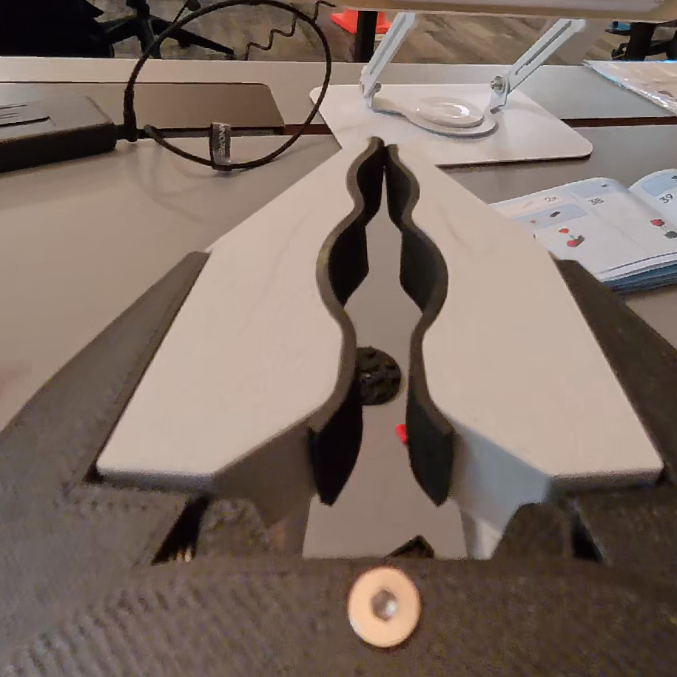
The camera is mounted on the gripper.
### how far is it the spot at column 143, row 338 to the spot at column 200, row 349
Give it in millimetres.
That's roughly 8mm.

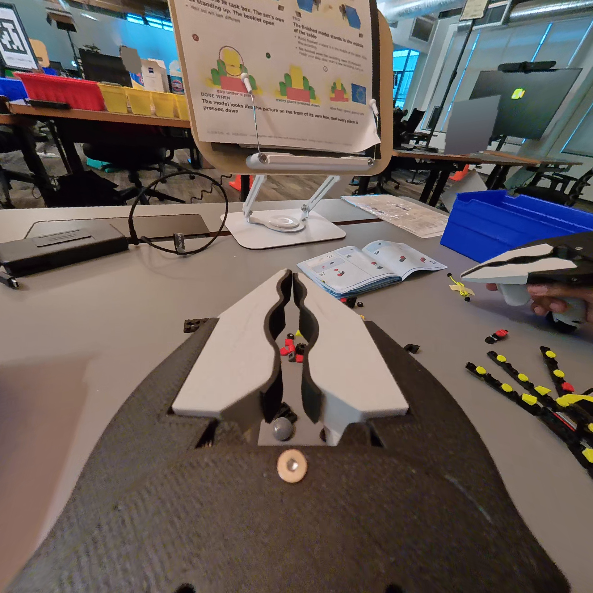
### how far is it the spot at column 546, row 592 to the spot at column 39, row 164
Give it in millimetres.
That's roughly 2150mm.

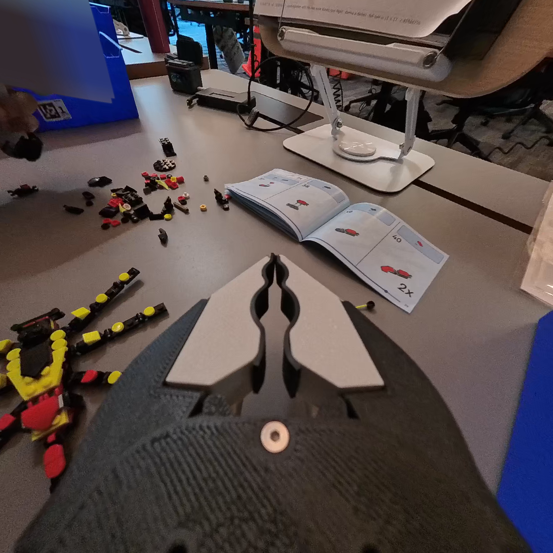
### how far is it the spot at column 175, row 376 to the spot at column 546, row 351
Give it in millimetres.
That's roughly 245mm.

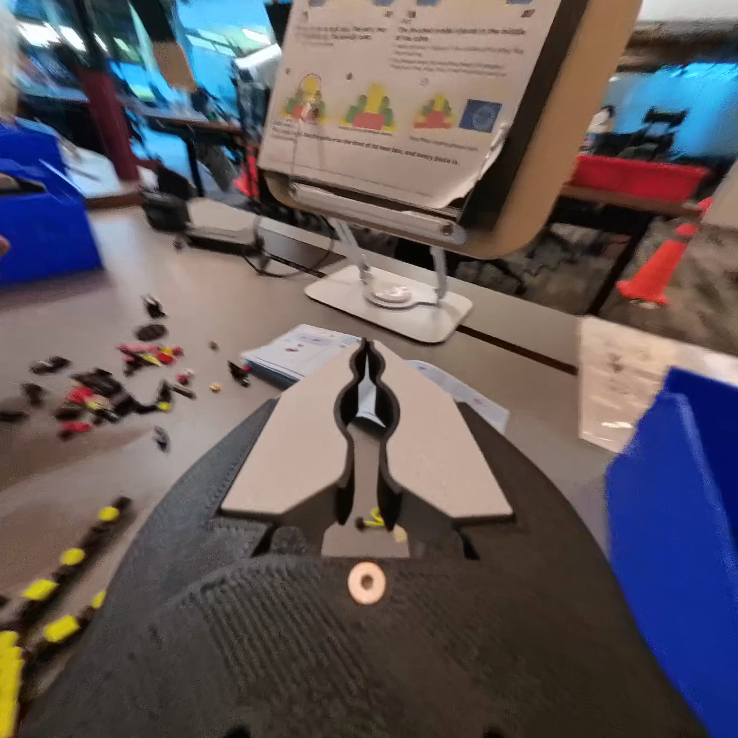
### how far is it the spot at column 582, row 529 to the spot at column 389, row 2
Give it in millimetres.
That's roughly 459mm.

